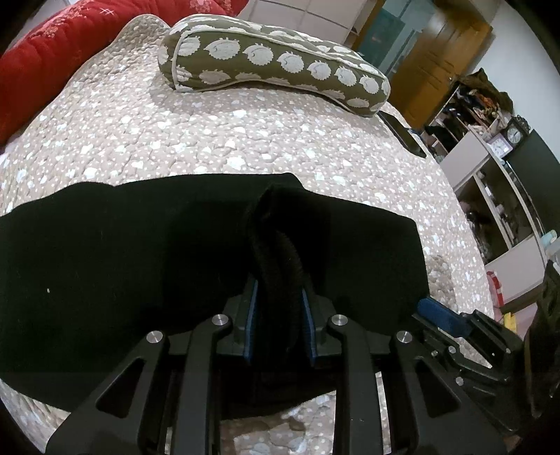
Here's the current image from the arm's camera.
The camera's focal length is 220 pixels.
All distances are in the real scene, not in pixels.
[request] how far is it the spot at pixel (356, 191) to the spot at pixel (450, 179)
[reply] 64.2 in
[request] Judging by depth only, is the spot at pixel (450, 179) nearer to the viewer than the spot at pixel (383, 201)?
[reply] no
[request] What's the camera depth reading for the spot at pixel (356, 191)?
[reply] 9.0 in
[request] With the spot at pixel (410, 342) as zero, what's the depth of the spot at pixel (107, 287)?
[reply] 1.1 in
[request] Given the spot at pixel (242, 132) and the spot at pixel (156, 281), return the one closer to the camera.
[reply] the spot at pixel (156, 281)
[request] Tell me how far it is between the spot at pixel (156, 281) and the spot at pixel (107, 287).
[reply] 1.2 in
